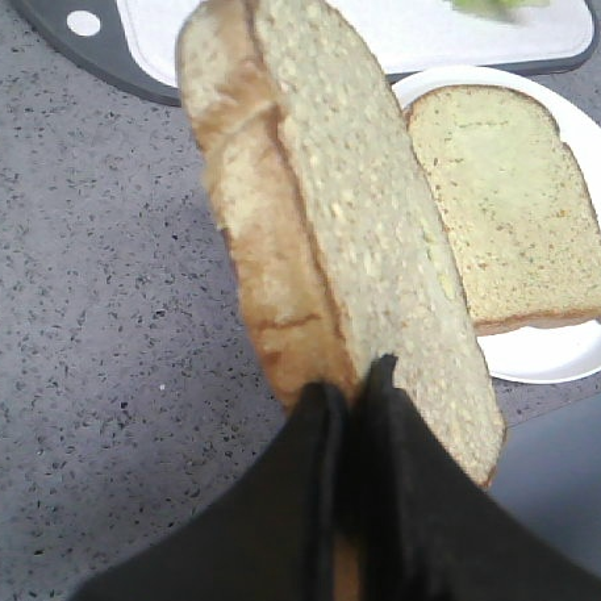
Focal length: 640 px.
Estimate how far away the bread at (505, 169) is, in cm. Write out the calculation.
Physical span ≈ 13.5 cm
Endpoints: (477, 85), (557, 325)
Span in pixels = √((557 − 477)² + (325 − 85)²) = 253 px
Depth = focal length × physical span / span in pixels = 640 × 13.5 / 253 = 34.2 cm
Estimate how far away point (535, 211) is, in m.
0.334
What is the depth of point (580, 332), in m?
0.339
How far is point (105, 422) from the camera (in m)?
0.260
